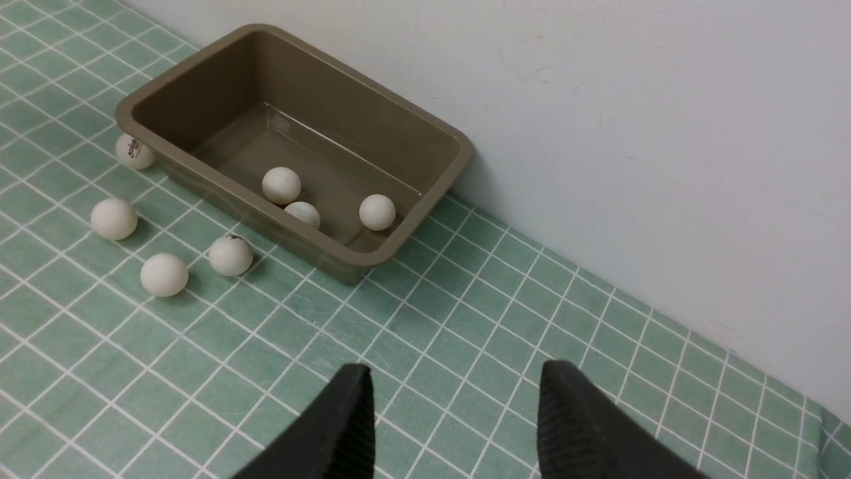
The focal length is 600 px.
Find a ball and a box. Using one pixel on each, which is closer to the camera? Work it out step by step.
Ball: at (114, 220), depth ≈ 56.1 cm
Box: at (261, 105), depth ≈ 74.1 cm
Comparison: 56.1 < 74.1
Closer to the camera: ball
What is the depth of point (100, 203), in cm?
56.8
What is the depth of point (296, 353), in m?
0.564
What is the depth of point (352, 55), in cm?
67.8
